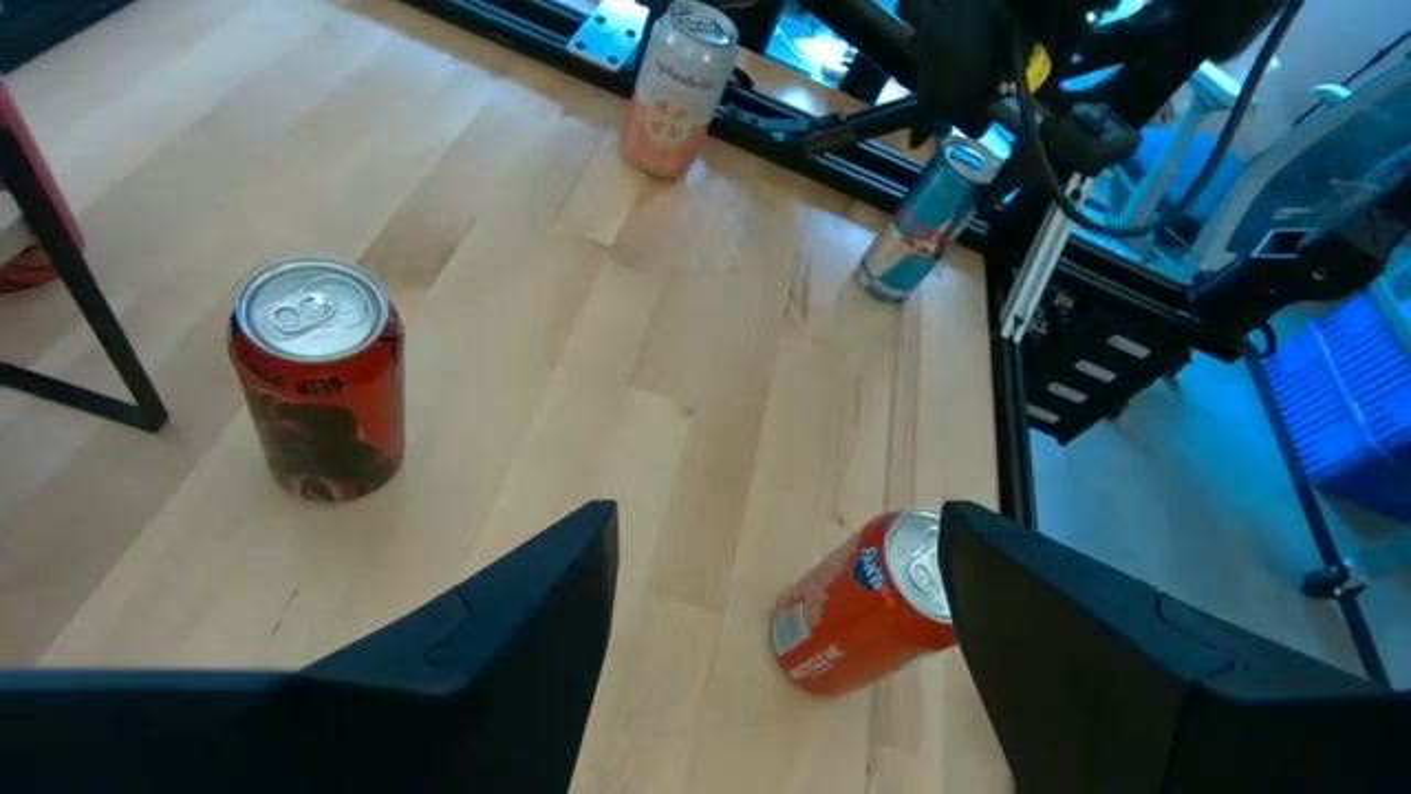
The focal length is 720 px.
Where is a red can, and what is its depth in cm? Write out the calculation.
Position in the image: (860, 620)
Edges: (838, 548), (895, 667)
Size in the image = sqrt((895 - 838)^2 + (667 - 548)^2) = 132 px
Real size: about 5.9 cm
Distance from the camera = focal length * real size / size in the image = 720 * 5.9 / 132 = 32.2 cm
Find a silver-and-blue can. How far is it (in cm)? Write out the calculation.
Position in the image: (933, 217)
Edges: (876, 296), (981, 144)
Size in the image = sqrt((981 - 876)^2 + (296 - 144)^2) = 185 px
Real size: about 14.0 cm
Distance from the camera = focal length * real size / size in the image = 720 * 14.0 / 185 = 54.5 cm
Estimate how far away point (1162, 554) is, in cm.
174.0
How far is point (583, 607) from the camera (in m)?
0.09
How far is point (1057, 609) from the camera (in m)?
0.07
